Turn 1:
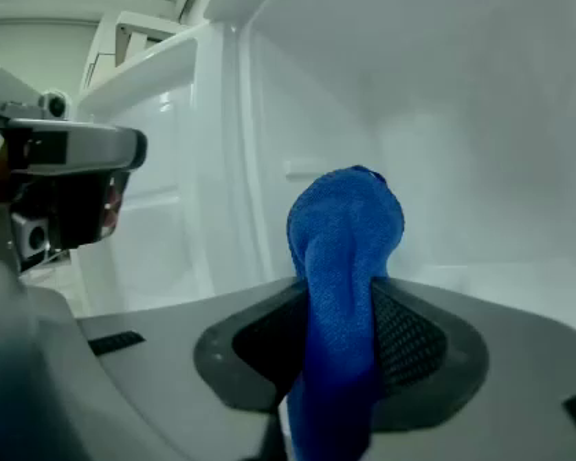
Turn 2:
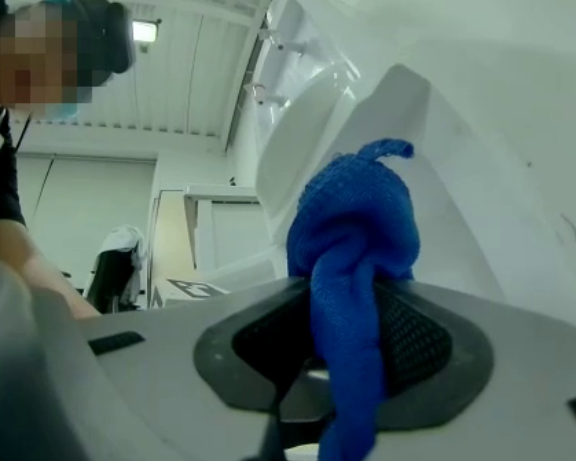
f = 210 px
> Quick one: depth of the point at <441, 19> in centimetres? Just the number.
23.7
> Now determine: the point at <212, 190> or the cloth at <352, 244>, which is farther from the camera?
point at <212, 190>
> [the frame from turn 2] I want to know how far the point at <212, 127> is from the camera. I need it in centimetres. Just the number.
263.9
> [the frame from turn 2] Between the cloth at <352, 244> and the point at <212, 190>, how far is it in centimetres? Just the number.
78.6
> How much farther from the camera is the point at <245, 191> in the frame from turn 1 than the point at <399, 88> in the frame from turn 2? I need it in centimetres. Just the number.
6.7
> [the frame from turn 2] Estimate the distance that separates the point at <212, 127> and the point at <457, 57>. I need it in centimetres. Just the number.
296.9
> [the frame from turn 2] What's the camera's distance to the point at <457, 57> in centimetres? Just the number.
24.5
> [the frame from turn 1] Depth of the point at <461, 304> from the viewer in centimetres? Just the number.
6.4
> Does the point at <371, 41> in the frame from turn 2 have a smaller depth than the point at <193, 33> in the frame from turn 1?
Yes.
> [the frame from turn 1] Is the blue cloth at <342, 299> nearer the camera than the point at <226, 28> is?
Yes.
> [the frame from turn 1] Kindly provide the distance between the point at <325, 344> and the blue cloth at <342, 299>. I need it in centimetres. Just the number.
2.8
